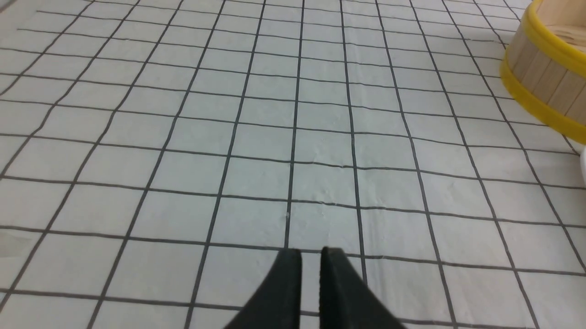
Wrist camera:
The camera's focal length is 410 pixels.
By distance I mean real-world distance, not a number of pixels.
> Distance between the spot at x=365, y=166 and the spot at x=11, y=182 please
The real-world distance between the spot at x=365, y=166 and the spot at x=11, y=182 is approximately 0.232 m.
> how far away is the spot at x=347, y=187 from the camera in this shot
From the lens, the spot at x=347, y=187 is about 0.287 m away.
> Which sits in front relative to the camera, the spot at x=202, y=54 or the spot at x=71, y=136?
Of the spot at x=202, y=54 and the spot at x=71, y=136, nearest the camera position is the spot at x=71, y=136.
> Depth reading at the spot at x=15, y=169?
The estimated depth of the spot at x=15, y=169 from the camera is 0.267 m.
